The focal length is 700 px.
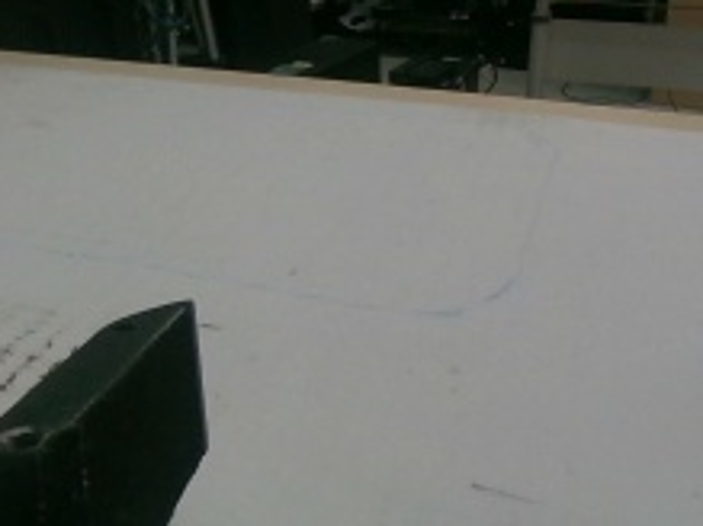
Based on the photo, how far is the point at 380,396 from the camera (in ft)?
0.628

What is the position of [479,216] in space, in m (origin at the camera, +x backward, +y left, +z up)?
(-0.280, -0.052, 0.019)

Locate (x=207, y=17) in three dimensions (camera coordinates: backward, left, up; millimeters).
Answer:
(-2389, 469, 808)

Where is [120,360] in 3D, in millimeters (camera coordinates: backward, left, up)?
(-82, 26, -11)

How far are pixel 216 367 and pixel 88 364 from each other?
127 mm

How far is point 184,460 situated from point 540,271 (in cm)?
17.4

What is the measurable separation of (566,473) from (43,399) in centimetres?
12.9

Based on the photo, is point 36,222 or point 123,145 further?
point 123,145

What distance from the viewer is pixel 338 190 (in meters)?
0.305

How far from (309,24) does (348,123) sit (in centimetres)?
235.8

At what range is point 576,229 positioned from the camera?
0.879 feet

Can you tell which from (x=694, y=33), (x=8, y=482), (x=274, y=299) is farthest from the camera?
(x=694, y=33)

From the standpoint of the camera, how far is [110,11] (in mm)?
2020

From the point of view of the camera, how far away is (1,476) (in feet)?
0.210

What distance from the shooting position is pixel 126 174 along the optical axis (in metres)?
0.331

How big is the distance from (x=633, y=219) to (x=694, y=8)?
7.296 ft

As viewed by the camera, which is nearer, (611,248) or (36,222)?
(611,248)

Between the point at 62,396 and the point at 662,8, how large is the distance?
2589 millimetres

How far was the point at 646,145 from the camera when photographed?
336 mm

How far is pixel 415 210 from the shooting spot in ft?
0.939

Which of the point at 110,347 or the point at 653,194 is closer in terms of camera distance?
the point at 110,347

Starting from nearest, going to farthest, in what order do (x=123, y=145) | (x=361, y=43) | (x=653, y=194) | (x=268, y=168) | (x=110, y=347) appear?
(x=110, y=347)
(x=653, y=194)
(x=268, y=168)
(x=123, y=145)
(x=361, y=43)

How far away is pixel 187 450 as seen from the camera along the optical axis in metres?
0.097
